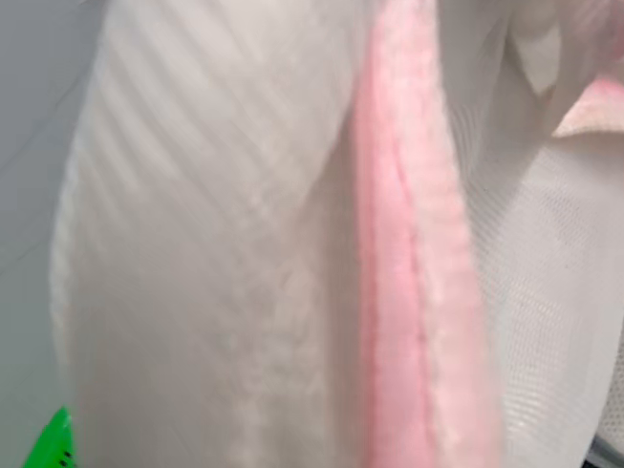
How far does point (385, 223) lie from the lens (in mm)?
56

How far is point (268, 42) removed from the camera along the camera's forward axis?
53 mm

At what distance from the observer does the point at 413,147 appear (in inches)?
2.21

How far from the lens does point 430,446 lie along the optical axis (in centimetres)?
5.4

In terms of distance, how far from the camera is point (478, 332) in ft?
0.185
